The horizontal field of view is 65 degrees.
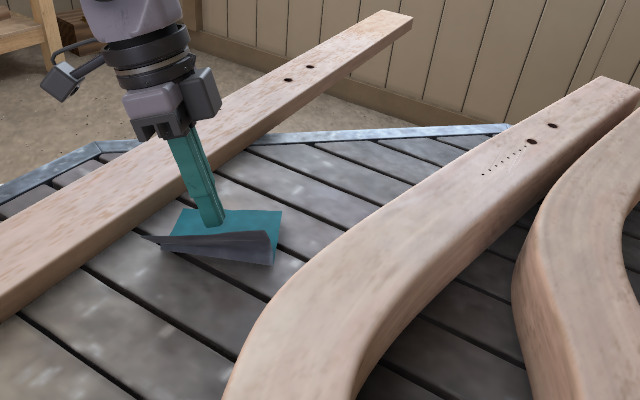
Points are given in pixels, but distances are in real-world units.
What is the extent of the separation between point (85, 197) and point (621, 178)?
57.8 cm

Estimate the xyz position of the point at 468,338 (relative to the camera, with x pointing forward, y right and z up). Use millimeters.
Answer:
(459, 135, -126)

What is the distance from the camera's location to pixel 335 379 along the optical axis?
32.3cm

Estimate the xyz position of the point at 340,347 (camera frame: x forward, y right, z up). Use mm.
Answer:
(343, 14, -101)

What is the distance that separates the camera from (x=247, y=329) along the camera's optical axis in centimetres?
44.0

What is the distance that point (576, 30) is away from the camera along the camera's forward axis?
6.286ft

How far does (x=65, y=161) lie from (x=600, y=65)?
6.461ft

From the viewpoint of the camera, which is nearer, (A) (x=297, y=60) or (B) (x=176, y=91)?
(B) (x=176, y=91)

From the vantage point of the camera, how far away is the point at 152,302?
454 millimetres

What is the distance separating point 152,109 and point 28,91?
2.331 meters

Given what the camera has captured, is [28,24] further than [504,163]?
Yes

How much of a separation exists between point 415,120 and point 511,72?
48.4 cm

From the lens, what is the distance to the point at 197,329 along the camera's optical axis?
0.435m

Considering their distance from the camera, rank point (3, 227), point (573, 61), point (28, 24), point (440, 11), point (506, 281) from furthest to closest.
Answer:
point (28, 24)
point (440, 11)
point (573, 61)
point (506, 281)
point (3, 227)

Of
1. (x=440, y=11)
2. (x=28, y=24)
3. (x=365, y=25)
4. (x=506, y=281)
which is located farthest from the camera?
(x=28, y=24)

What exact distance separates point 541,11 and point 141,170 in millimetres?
1872

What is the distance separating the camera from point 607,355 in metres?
0.359

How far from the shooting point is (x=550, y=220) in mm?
483

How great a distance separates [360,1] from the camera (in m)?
2.301

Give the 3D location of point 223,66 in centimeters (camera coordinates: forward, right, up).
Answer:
(276.5, -53.0, 73.3)

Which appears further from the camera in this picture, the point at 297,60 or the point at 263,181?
the point at 297,60

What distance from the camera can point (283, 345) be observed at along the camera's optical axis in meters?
0.340

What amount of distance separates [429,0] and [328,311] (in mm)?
2053
